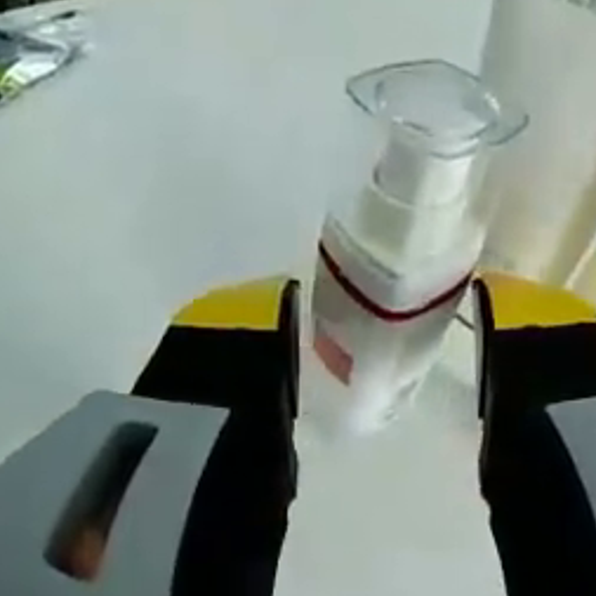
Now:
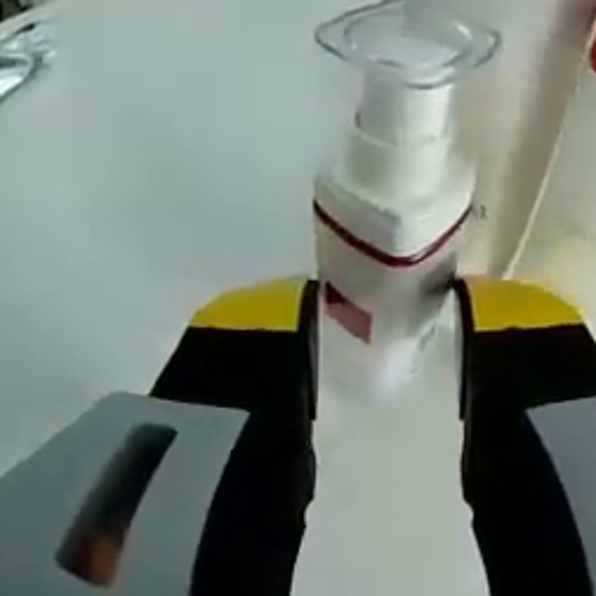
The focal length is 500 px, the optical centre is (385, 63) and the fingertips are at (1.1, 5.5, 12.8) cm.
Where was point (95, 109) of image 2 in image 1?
[128, 110]
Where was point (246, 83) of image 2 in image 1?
[280, 110]
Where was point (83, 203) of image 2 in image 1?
[105, 203]
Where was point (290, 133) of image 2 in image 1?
[311, 161]
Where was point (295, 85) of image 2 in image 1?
[328, 121]
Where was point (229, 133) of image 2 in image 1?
[258, 157]
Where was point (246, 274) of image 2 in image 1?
[238, 276]
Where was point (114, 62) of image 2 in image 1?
[151, 66]
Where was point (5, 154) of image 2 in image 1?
[30, 139]
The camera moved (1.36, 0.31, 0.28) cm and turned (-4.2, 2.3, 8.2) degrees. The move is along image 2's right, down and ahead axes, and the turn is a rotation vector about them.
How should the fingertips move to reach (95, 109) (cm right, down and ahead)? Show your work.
Same point in image 1: (128, 110)
Lens distortion: too large to triangulate
Depth by eye ≈ 25.7 cm
Right of the camera ≈ -17.0 cm
Down from the camera ≈ 2.7 cm
From the fingertips = (right, down, depth) - fingertips = (-17.0, 2.7, 25.7) - (1.1, 5.5, 12.8) = (-18.1, -2.8, 12.9) cm
Would the fingertips close on that exact spot? no
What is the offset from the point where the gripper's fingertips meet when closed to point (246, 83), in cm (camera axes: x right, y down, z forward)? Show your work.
Same point in image 1: (280, 110)
Lens distortion: too large to triangulate
Depth by eye ≈ 29.2 cm
Right of the camera ≈ -8.4 cm
Down from the camera ≈ 1.2 cm
From the fingertips = (right, down, depth) - fingertips = (-8.4, 1.2, 29.2) - (1.1, 5.5, 12.8) = (-9.5, -4.3, 16.4) cm
Would the fingertips close on that exact spot? no
